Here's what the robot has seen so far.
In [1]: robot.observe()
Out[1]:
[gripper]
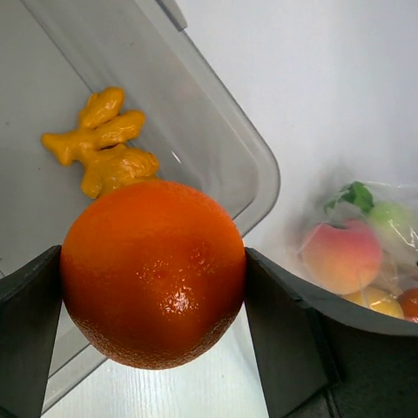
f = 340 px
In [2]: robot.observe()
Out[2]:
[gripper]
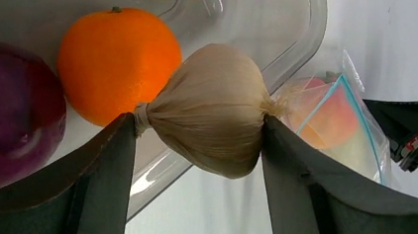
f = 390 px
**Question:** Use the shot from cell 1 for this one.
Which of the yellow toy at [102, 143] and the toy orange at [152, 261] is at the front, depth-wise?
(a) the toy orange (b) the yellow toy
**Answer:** a

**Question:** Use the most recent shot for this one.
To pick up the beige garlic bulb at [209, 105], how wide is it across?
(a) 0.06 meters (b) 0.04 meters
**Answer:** b

